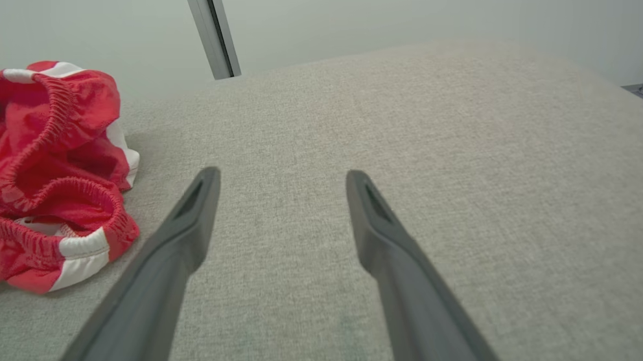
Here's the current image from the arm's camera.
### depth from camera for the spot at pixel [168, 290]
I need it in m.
0.067 m

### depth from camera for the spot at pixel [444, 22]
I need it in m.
0.660 m

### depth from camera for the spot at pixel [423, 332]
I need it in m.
0.065 m

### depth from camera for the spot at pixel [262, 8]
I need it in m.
0.599 m

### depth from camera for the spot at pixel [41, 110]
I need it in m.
0.175 m

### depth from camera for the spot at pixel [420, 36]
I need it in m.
0.672 m

